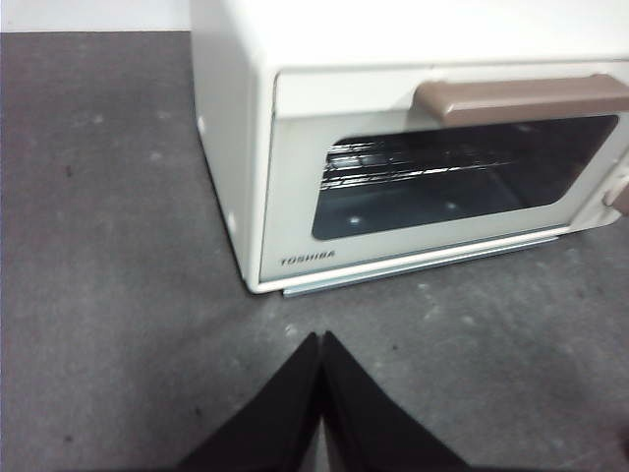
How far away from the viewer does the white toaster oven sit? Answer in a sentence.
In camera coordinates, the white toaster oven has a depth of 0.242 m.
